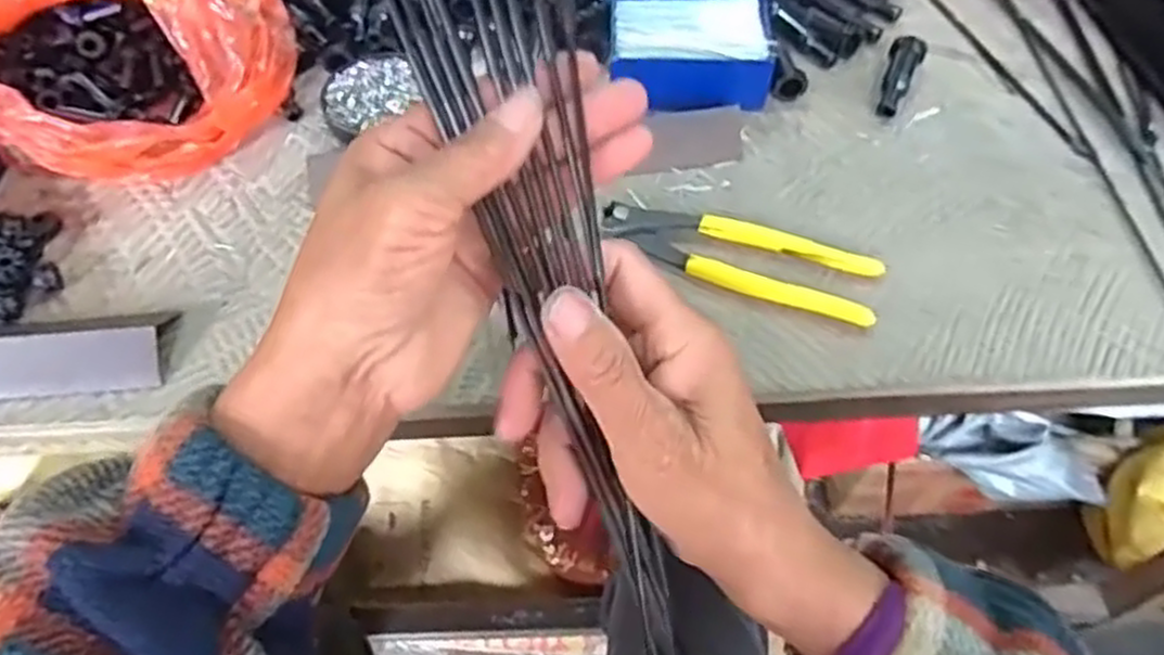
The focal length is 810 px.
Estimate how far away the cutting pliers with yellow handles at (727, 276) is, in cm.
47.5
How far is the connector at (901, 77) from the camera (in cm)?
55.8
